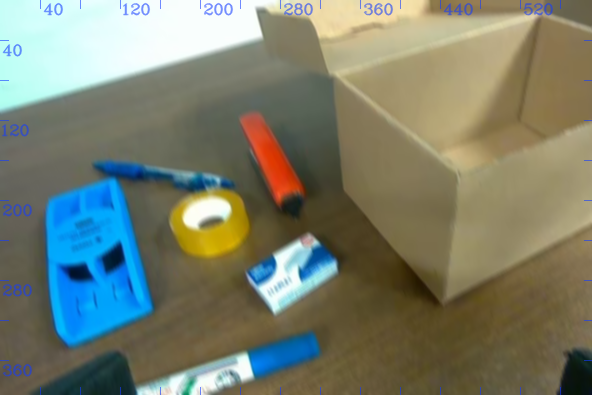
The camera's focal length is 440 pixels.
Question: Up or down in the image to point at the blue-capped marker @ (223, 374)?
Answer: Down

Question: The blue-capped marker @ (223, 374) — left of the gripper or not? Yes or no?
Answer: Yes

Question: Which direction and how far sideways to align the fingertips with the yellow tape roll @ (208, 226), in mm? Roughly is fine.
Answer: 107 mm left

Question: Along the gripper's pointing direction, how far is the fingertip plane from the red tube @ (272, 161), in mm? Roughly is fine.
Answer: Roughly 251 mm

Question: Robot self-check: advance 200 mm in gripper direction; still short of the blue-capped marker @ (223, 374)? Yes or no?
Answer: No

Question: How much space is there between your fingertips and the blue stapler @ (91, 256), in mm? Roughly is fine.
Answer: Roughly 256 mm

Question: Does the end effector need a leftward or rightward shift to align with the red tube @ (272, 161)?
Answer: Left

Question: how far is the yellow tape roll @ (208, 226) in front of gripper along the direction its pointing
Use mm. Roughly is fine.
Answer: Roughly 218 mm

